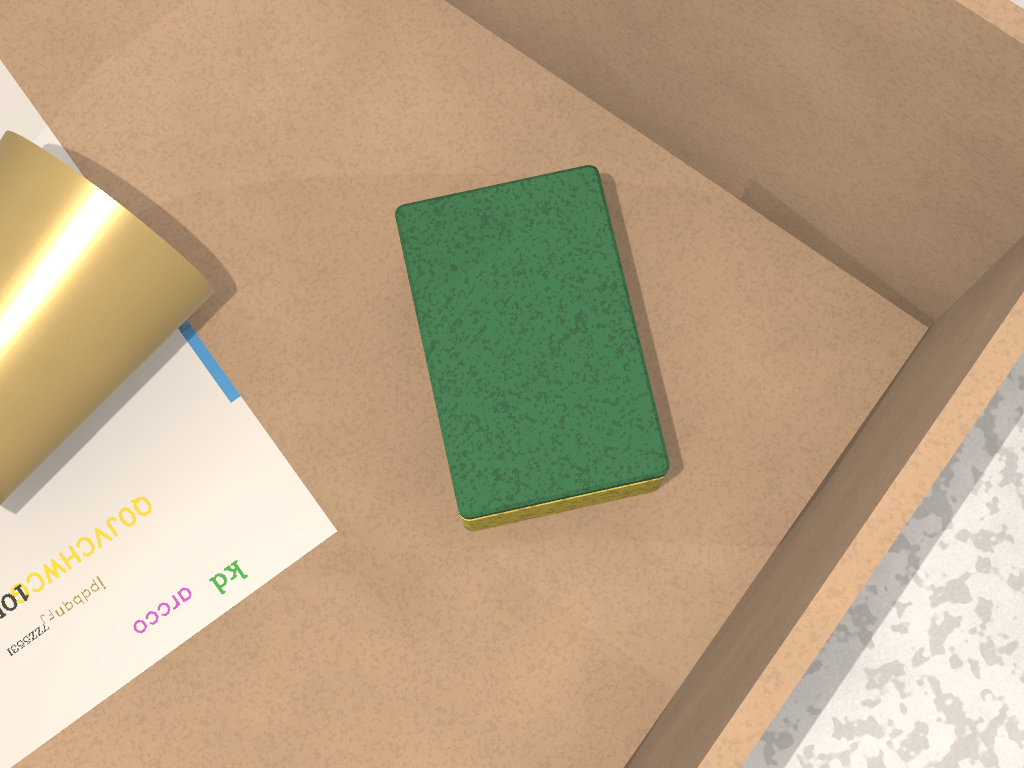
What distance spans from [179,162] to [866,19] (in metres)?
0.22

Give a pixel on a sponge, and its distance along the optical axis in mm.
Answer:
(532, 348), 436 mm

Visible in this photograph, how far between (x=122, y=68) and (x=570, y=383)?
16.9 centimetres

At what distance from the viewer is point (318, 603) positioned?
458 millimetres

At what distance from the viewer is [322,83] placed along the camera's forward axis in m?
0.49

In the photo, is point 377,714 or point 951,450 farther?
point 377,714

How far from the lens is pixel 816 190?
0.44 metres

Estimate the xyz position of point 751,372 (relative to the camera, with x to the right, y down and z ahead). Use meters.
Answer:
(0.068, -0.003, 0.470)

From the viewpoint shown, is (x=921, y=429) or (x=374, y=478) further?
(x=374, y=478)

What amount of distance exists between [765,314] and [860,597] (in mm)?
84

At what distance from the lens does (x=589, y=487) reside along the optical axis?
0.43 meters

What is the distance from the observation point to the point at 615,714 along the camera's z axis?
0.45 metres

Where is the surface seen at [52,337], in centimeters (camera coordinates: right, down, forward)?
(-11.5, -1.2, 41.4)

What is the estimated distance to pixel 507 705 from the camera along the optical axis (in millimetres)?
452

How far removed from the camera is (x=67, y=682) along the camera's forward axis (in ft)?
1.49

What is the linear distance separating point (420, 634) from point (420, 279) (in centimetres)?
9.8

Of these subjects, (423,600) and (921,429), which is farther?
(423,600)

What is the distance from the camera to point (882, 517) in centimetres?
29.4
